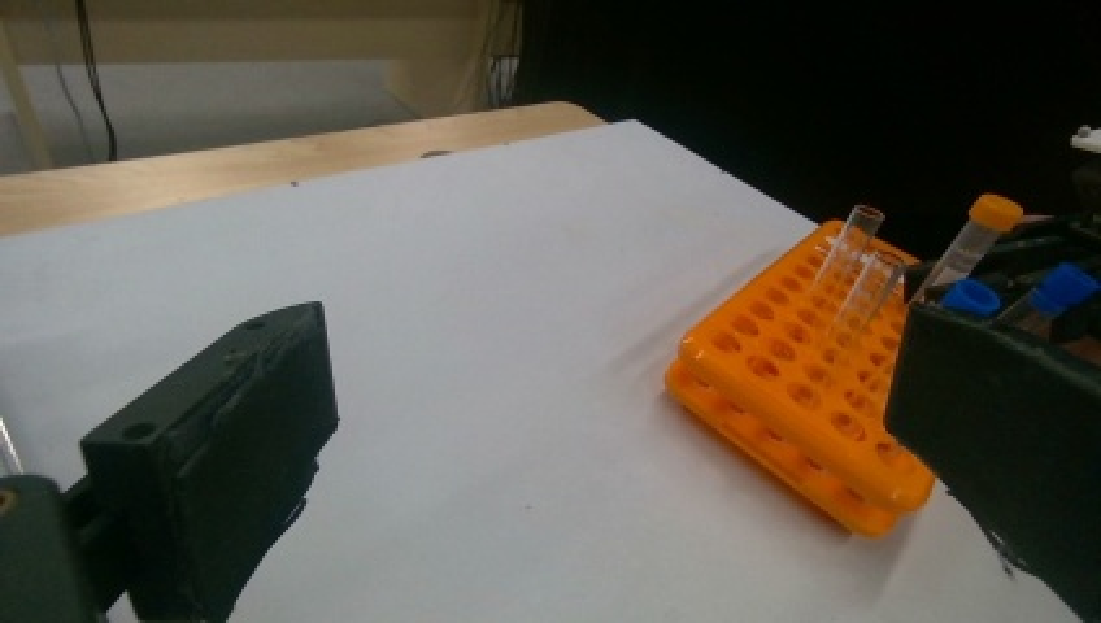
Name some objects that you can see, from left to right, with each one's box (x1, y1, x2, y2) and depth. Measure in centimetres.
orange test tube rack: [665, 221, 935, 537], 28.7 cm
clear glass test tube: [810, 205, 885, 293], 28.4 cm
clear glass test tube: [826, 249, 906, 350], 25.0 cm
tube with orange cap: [911, 192, 1023, 301], 28.9 cm
tube with blue cap: [940, 278, 1002, 317], 21.9 cm
tube with blue cap: [997, 262, 1101, 337], 24.0 cm

